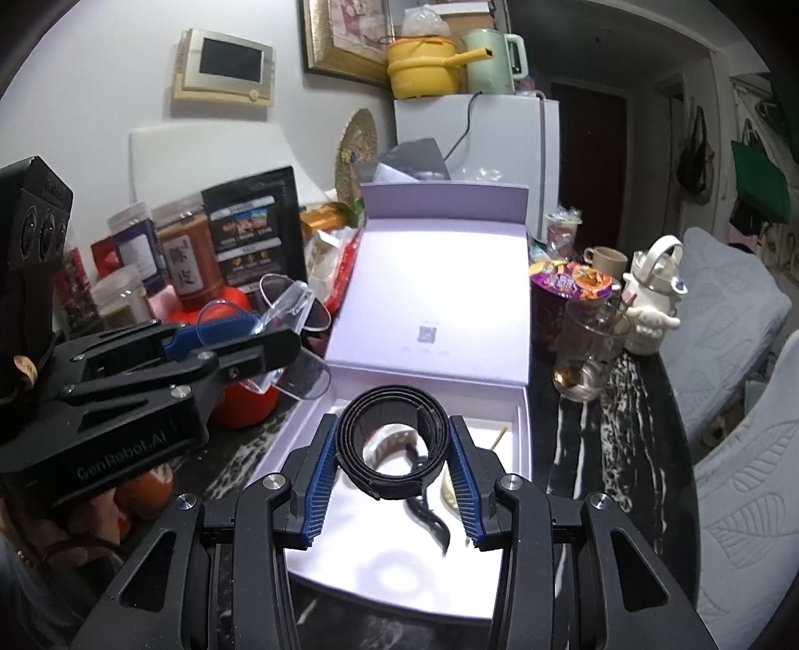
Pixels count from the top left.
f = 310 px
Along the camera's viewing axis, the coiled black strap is 0.12 m out.
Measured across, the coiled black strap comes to 0.04 m.
